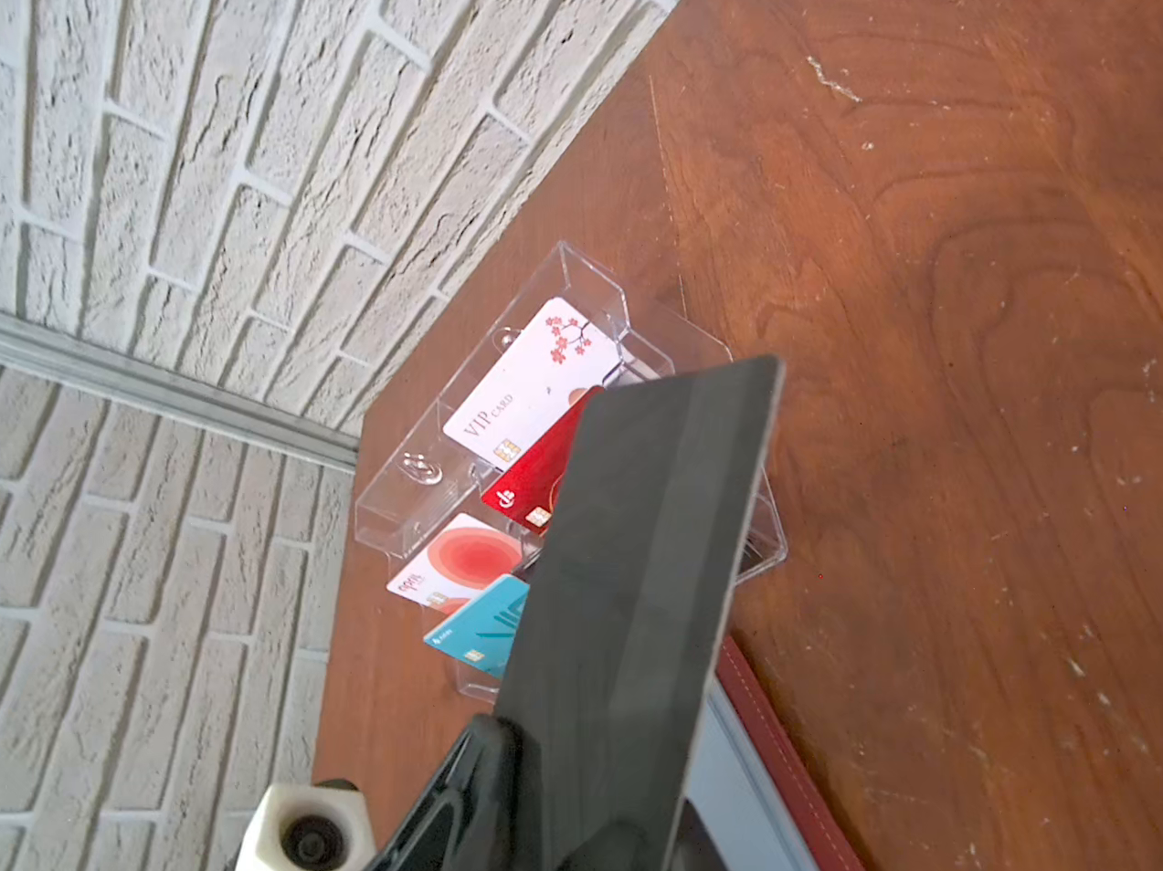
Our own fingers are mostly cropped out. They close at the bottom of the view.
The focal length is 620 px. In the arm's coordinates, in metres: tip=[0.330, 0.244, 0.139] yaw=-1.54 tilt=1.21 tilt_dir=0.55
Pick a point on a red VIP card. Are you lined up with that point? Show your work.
Red VIP card: pixel (523, 494)
Going straight down, the gripper lands at: (966, 827)
Error right in the image ≈ -0.124 m
Error up in the image ≈ 0.125 m
Image right, in the arm's axes = (cos(yaw), sin(yaw)) = (cos(-1.54), sin(-1.54)) = (0.031, -1.000)
Image up, in the arm's axes = (-sin(yaw), cos(yaw)) = (1.000, 0.031)
Move = error right * image right + error up * image up = -0.124 * (0.031, -1.000) + 0.125 * (1.000, 0.031) = (0.121, 0.128) m
Goal = tip + move = (0.330, 0.244) + (0.121, 0.128) = (0.451, 0.372) m
Length of the move = sqrt(0.121^2 + 0.128^2) = 0.176 m
Lined up (within 0.02 m)? 0.176 >= 0.02, so no
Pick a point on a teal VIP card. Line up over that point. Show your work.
Teal VIP card: pixel (475, 635)
Going straight down, the gripper lands at: (966, 827)
Error right in the image ≈ -0.207 m
Error up in the image ≈ 0.086 m
Image right, in the arm's axes = (cos(yaw), sin(yaw)) = (cos(-1.54), sin(-1.54)) = (0.031, -1.000)
Image up, in the arm's axes = (-sin(yaw), cos(yaw)) = (1.000, 0.031)
Move = error right * image right + error up * image up = -0.207 * (0.031, -1.000) + 0.086 * (1.000, 0.031) = (0.080, 0.210) m
Goal = tip + move = (0.330, 0.244) + (0.080, 0.210) = (0.410, 0.454) m
Length of the move = sqrt(0.080^2 + 0.210^2) = 0.225 m
Lined up to begin with (within 0.02 m)? 0.225 >= 0.02, so no
